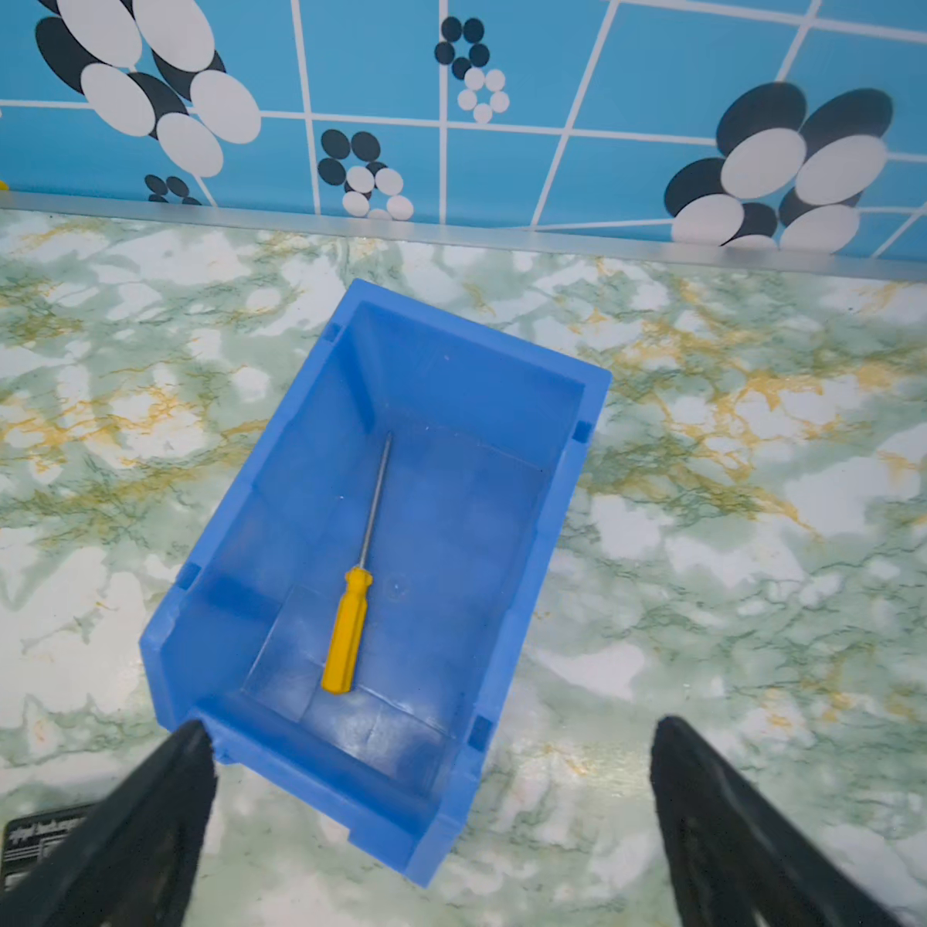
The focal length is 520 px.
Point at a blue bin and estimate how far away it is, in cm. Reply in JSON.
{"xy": [490, 407], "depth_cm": 31.8}
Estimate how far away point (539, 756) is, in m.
0.298
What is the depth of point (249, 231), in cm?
45.5
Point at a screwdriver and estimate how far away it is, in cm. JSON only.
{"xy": [355, 596], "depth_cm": 31.9}
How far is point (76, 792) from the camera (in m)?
0.296
